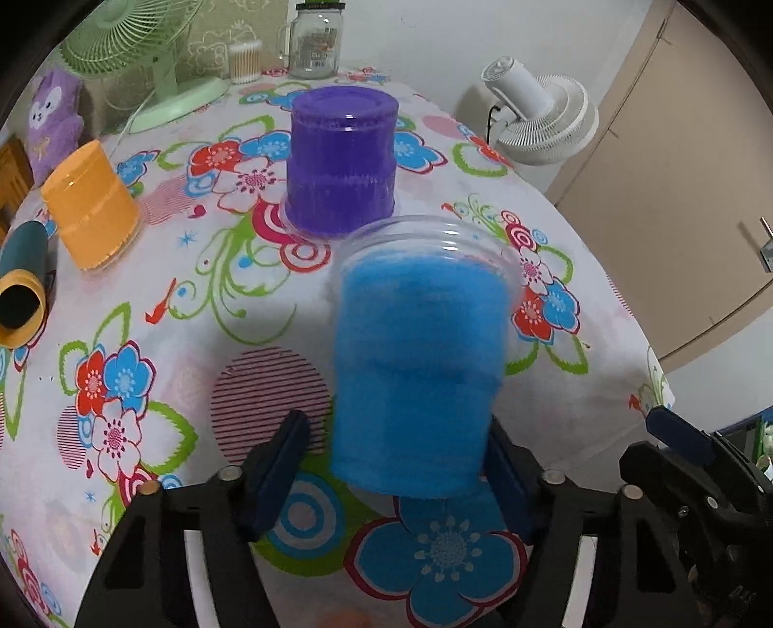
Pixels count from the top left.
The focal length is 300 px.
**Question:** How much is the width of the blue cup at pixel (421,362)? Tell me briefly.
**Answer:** 5.9 cm, roughly.

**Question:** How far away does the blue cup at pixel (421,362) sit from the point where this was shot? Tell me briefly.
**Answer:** Roughly 8.7 cm from the viewpoint.

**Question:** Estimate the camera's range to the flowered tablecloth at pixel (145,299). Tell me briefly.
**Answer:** 13.2 cm or so.

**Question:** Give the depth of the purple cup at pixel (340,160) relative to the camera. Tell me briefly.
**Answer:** I'd estimate 12.1 cm.

